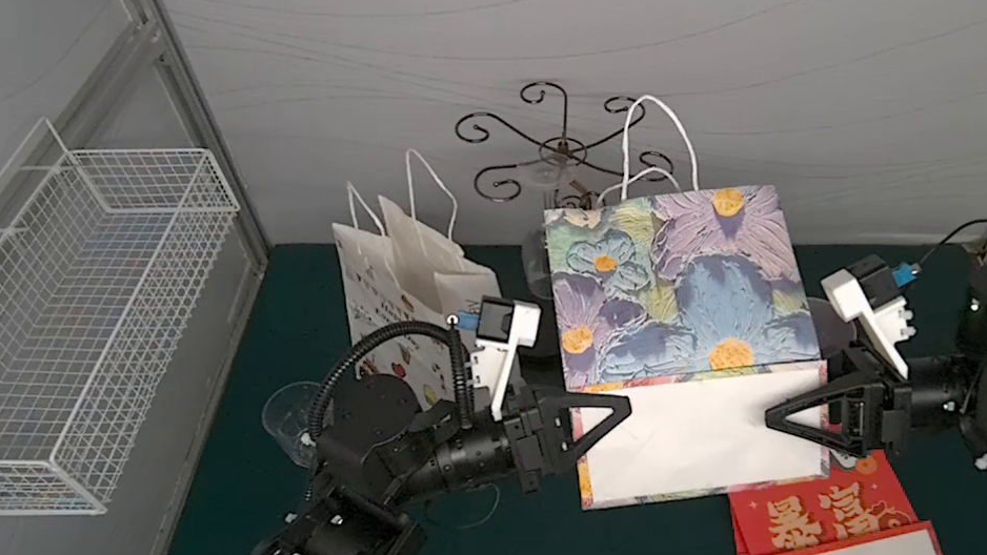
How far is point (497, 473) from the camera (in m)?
0.593
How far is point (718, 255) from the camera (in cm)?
65.7
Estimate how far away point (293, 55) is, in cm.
100.2
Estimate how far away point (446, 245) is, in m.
0.886
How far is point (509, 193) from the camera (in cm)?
83.0
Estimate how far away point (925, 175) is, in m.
1.186
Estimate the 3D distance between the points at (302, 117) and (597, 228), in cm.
61.6
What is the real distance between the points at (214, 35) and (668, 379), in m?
0.772
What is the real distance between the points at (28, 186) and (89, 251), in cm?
8.3
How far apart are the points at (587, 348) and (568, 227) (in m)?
0.109
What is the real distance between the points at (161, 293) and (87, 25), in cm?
39.9
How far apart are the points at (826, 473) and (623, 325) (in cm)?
21.1
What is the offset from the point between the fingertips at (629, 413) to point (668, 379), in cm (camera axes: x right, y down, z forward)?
3.1, -2.8, -0.3
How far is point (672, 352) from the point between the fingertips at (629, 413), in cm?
6.1
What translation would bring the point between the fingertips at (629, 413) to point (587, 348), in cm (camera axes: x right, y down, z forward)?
-3.4, -5.3, -0.2
